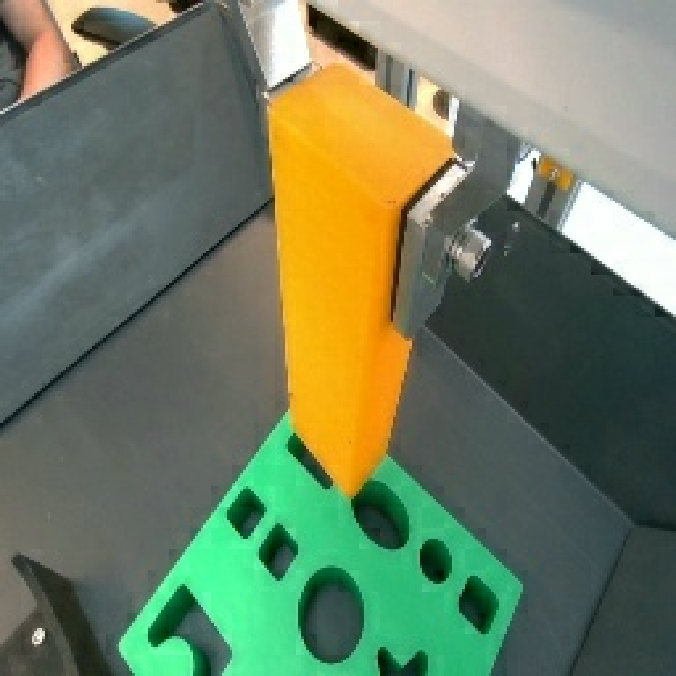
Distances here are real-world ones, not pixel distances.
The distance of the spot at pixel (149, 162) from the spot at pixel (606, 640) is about 0.617 m.
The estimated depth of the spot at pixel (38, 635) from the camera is 0.363 m.
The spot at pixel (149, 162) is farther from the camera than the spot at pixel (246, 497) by 0.145 m.
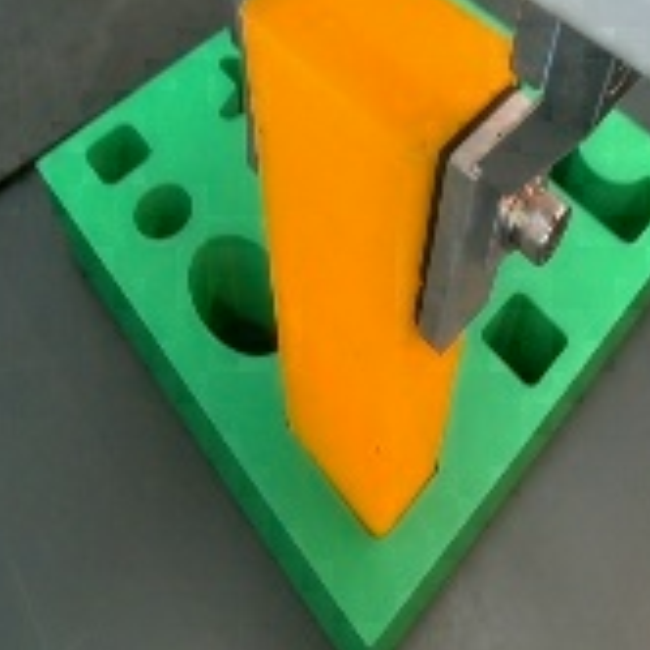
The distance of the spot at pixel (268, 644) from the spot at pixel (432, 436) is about 0.102 m.
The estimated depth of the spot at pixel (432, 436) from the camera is 0.200 m.
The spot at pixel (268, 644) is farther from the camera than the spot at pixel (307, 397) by 0.045 m.
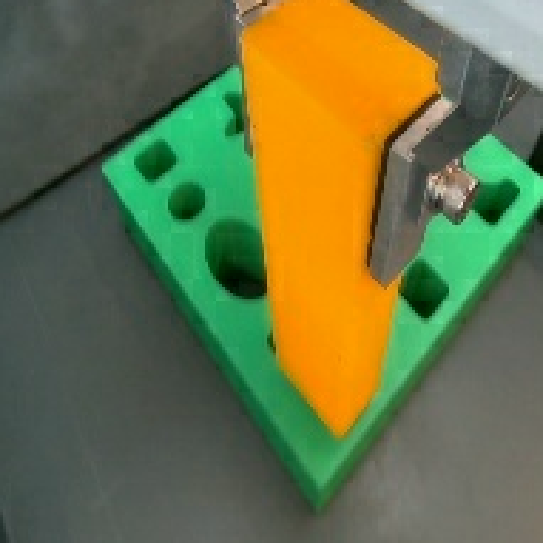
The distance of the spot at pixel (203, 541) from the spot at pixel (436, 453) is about 0.152 m.
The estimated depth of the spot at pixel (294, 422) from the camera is 0.245 m.
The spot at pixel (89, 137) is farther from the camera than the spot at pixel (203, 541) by 0.133 m.
